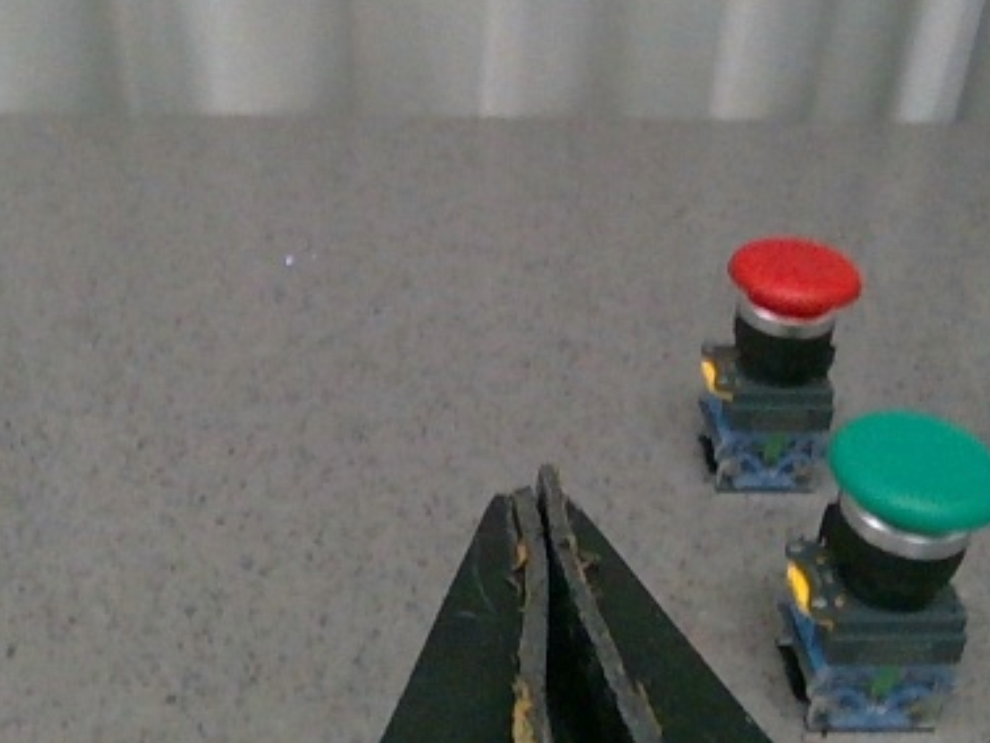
1. Depth-wise, the red-capped button at pixel x=794, y=276 or the green-capped button at pixel x=909, y=466: which comes first?
green-capped button
2. How wide is the red-capped button at pixel x=794, y=276, for grasping purposes in centimeters? Digits only.
3.7
